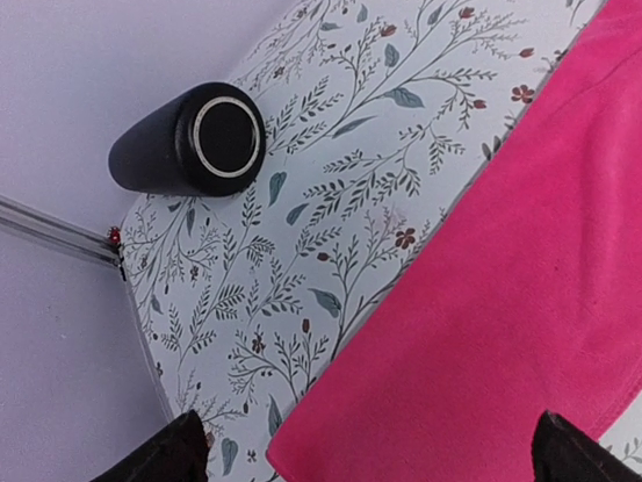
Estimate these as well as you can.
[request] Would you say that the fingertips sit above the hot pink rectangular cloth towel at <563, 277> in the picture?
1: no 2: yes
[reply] 1
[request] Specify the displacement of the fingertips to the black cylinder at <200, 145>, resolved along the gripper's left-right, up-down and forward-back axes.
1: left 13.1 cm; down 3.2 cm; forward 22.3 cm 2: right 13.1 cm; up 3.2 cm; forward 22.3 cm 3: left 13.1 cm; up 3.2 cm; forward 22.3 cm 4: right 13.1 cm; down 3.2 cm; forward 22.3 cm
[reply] 3
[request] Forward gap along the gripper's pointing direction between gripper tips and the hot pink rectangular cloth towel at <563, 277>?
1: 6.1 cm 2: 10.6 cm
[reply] 2
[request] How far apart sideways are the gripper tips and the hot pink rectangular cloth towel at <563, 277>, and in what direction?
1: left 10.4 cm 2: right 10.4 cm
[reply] 2
